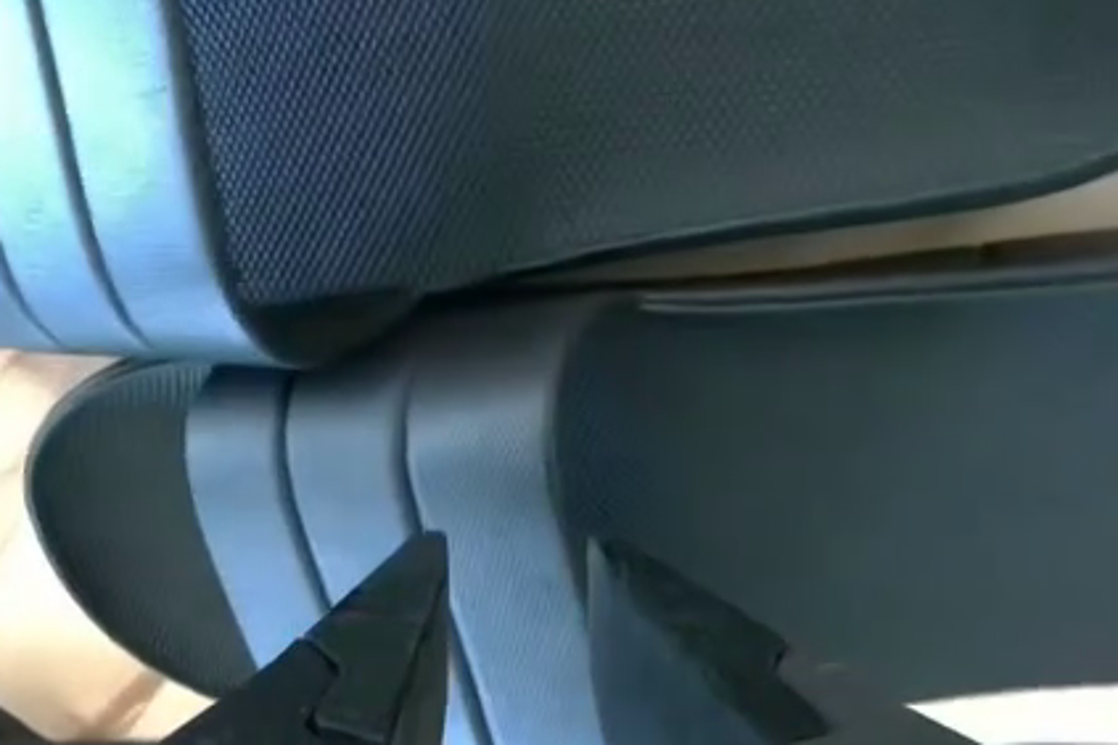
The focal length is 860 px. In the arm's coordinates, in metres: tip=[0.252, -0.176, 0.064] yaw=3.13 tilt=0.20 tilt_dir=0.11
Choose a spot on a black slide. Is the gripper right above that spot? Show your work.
Black slide: at (397, 476)
Going straight down, the gripper lands at: (547, 513)
Error right in the picture ~ -0.023 m
Error up in the picture ~ 0.002 m
Picture right, in the arm's axes = (cos(yaw), sin(yaw)) = (cos(3.13), sin(3.13)) = (-1.000, 0.012)
Picture up, in the arm's axes = (-sin(yaw), cos(yaw)) = (-0.012, -1.000)
Move = error right * picture right + error up * picture up = -0.023 * (-1.000, 0.012) + 0.002 * (-0.012, -1.000) = (0.023, -0.002) m
New position = tip + move = (0.252, -0.176) + (0.023, -0.002) = (0.275, -0.178) m
Length of the move = sqrt(0.023**2 + (-0.002)**2) = 0.023 m
Lined up (within 0.02 m)? 0.023 >= 0.02, so no
